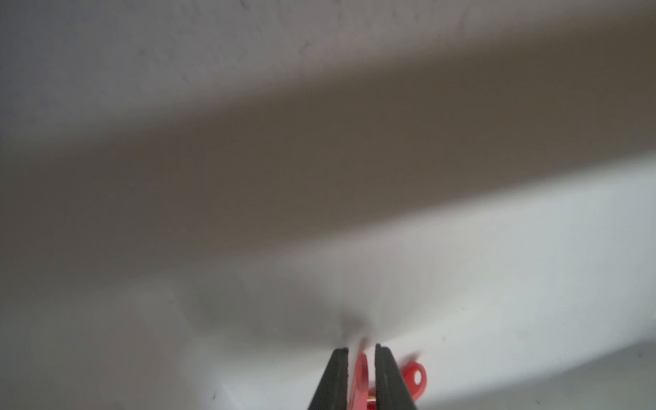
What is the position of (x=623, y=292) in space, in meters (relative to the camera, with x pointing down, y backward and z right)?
(0.037, -0.100, 0.136)

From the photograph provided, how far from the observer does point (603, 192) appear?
8.1 cm

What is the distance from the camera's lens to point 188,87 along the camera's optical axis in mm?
64

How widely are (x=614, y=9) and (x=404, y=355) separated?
0.134 meters

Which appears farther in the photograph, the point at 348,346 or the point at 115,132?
the point at 348,346

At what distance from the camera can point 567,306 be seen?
0.102 metres

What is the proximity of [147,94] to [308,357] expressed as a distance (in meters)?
0.105

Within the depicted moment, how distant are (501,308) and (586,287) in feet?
0.128

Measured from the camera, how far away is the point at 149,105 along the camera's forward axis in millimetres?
66

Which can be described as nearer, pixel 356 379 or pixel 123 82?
pixel 123 82

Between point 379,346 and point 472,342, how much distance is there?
0.179 feet

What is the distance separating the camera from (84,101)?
6.6 centimetres

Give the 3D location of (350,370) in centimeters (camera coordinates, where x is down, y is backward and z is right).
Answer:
(6.8, -10.3, 1.0)

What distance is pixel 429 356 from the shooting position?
11.0cm

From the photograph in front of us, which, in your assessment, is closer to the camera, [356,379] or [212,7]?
[212,7]

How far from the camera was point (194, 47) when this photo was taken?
2.42 inches

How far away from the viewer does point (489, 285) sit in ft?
0.312

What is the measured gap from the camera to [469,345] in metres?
0.109

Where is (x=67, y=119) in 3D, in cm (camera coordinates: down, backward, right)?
(-2.0, -6.7, -6.6)

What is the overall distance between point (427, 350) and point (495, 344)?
0.112 feet
